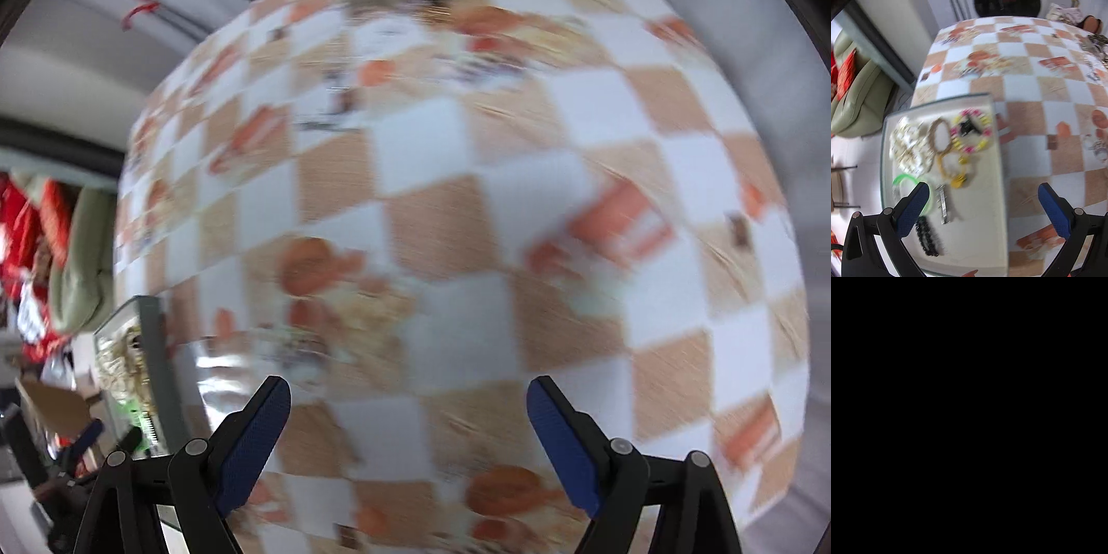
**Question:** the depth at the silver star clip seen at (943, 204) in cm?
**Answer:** Its depth is about 16.4cm.

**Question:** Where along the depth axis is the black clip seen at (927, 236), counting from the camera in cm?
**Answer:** Depth: 15.3cm.

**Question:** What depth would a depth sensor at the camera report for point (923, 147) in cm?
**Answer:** It's 19.4cm away.

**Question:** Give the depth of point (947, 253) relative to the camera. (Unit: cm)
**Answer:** Looks like 14.0cm.

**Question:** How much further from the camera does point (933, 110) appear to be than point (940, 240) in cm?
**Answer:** 6.3cm, approximately.

